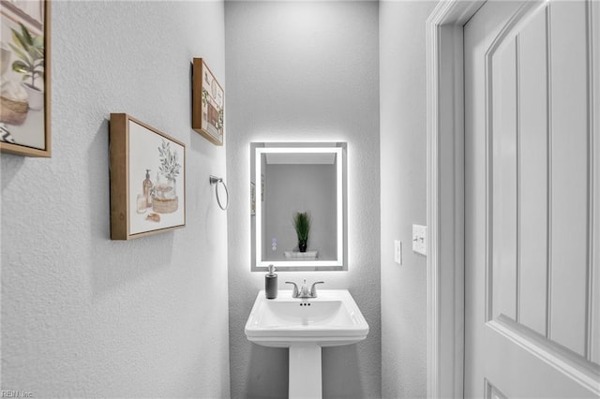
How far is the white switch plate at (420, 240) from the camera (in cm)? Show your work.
Edge pixels: (419, 224), (419, 254)
Physical size ≈ 11.6 cm
Size in the image = 254 - 224 = 30 px
Focal length ≈ 330 px
Depth = focal length * physical size / size in the image = 330 * 11.6 / 30 = 127.6 cm
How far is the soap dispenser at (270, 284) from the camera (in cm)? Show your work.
Edge pixels: (271, 264), (271, 299)
Physical size ≈ 19.8 cm
Size in the image = 299 - 264 = 35 px
Depth = focal length * physical size / size in the image = 330 * 19.8 / 35 = 186.7 cm
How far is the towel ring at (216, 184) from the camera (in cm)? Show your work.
Edge pixels: (213, 175), (226, 210)
Physical size ≈ 18.6 cm
Size in the image = sqrt((226 - 213)^2 + (210 - 175)^2) = 37 px
Depth = focal length * physical size / size in the image = 330 * 18.6 / 37 = 165.9 cm
